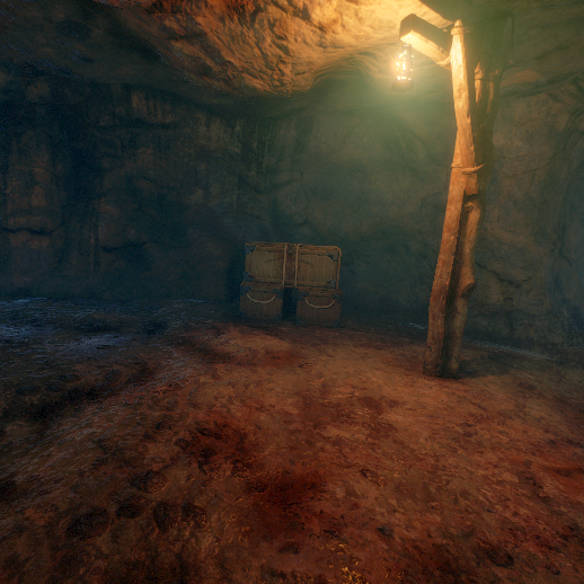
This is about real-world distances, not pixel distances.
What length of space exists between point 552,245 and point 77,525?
1015cm

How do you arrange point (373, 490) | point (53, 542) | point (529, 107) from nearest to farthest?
1. point (53, 542)
2. point (373, 490)
3. point (529, 107)

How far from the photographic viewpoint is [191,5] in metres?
5.12

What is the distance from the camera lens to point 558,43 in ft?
18.3

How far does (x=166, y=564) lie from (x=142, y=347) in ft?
13.6

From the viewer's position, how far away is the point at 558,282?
10006 mm

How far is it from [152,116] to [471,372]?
8.88 meters

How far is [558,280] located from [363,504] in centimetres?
1019

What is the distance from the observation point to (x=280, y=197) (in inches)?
461

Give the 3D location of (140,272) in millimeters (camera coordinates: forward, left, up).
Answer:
(10462, 4506, 576)

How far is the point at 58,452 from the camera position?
258 cm

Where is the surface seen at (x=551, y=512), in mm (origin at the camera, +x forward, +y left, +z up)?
(2622, -1840, -1571)

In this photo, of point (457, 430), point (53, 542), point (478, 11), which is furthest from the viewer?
point (478, 11)

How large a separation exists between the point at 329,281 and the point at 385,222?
12.5 ft

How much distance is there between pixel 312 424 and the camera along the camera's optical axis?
11.4 ft

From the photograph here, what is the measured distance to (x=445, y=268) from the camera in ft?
16.4

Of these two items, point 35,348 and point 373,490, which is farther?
point 35,348

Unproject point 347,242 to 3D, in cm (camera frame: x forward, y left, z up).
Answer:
(1120, -168, 149)

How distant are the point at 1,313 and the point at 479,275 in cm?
1031

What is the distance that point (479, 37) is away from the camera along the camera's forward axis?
4661 mm

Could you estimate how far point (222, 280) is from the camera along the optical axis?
33.5 ft

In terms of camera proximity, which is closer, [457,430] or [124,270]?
[457,430]

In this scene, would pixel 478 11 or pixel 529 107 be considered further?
pixel 529 107
